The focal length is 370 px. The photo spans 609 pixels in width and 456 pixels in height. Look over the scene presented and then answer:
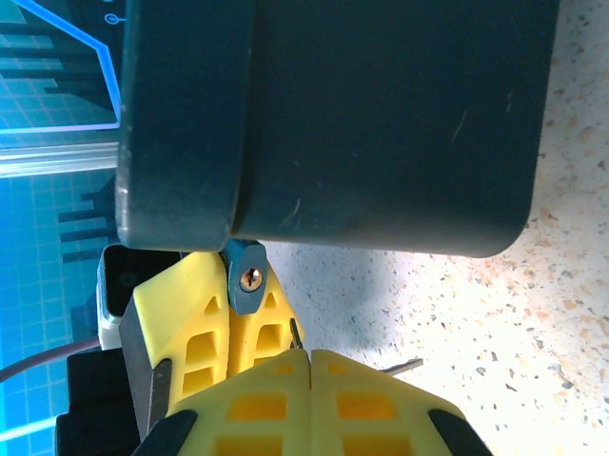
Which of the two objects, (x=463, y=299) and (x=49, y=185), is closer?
(x=463, y=299)

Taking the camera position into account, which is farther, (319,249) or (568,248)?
(319,249)

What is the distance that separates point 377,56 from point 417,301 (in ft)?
0.388

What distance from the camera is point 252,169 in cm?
6.2

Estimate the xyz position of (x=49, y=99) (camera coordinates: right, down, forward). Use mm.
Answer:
(-436, -226, 625)

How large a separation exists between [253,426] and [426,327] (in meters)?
0.112

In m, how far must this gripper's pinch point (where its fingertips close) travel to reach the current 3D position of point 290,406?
0.027

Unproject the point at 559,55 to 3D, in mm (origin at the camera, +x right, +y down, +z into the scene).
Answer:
(61, -43, 89)

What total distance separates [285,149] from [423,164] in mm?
26

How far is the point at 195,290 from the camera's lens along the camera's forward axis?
0.122 m

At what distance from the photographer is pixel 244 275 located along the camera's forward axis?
0.399ft

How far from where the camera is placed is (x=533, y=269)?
105mm

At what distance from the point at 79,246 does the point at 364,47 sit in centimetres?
82.1

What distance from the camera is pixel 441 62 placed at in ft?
0.216

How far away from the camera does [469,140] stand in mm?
70

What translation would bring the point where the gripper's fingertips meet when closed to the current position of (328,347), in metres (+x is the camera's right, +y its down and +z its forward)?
(0.015, 0.048, 0.174)

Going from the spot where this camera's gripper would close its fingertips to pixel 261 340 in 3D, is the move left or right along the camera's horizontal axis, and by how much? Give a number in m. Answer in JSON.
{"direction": "left", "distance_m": 0.018}

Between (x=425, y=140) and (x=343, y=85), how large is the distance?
0.059 feet

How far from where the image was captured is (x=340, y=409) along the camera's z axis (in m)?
0.073

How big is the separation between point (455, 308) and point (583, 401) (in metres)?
0.047

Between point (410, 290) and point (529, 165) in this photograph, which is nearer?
point (529, 165)

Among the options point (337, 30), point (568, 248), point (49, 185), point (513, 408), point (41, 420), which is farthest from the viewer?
point (49, 185)

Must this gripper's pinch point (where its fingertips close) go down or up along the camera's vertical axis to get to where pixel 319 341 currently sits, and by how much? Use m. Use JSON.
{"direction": "down", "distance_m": 0.049}

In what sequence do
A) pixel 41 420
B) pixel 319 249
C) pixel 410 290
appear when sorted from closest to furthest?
pixel 410 290 → pixel 319 249 → pixel 41 420

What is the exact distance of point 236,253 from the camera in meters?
0.121

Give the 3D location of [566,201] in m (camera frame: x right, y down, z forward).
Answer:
(0.066, -0.008, 0.093)

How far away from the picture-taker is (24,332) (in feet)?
2.200
